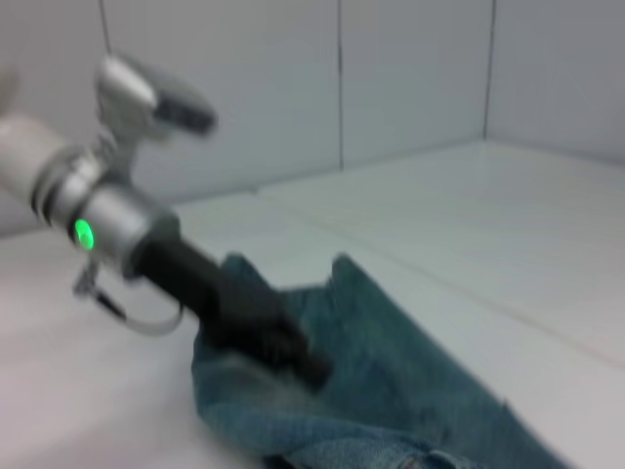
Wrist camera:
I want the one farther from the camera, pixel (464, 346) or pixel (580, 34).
pixel (580, 34)

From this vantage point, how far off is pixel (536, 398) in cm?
46.7 centimetres

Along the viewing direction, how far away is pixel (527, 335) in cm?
55.5 centimetres

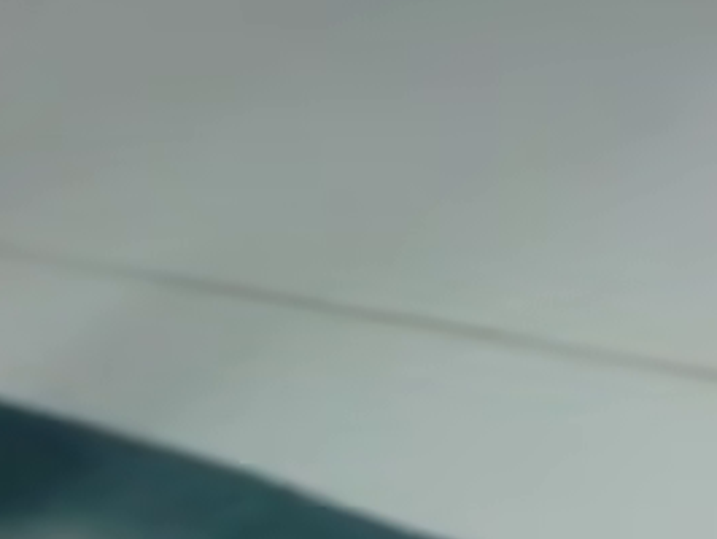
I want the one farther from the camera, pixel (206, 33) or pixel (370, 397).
pixel (206, 33)

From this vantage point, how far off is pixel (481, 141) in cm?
70.6 centimetres

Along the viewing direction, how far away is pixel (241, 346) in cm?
60.9 centimetres

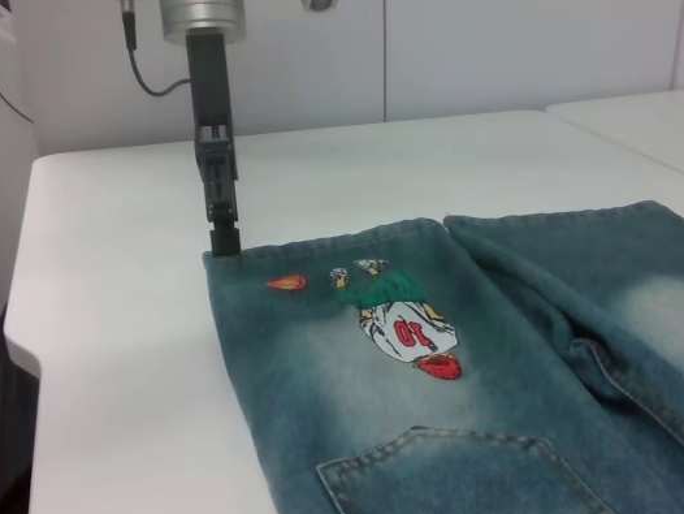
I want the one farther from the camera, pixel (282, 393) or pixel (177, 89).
pixel (177, 89)

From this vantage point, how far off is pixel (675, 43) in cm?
101.2 centimetres

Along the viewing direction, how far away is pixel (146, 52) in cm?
85.3 centimetres

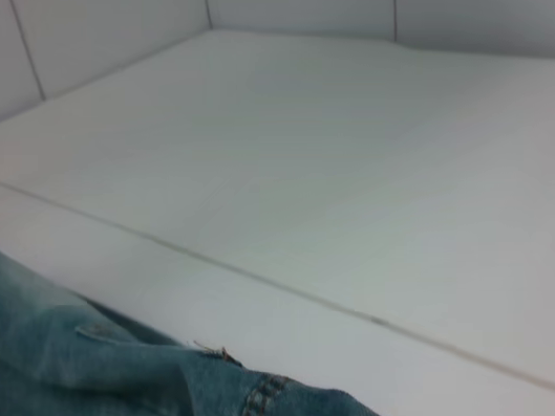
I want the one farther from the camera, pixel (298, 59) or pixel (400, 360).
pixel (298, 59)

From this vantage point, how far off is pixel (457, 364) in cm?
41.5 centimetres

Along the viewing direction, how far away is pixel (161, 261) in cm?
56.9 centimetres

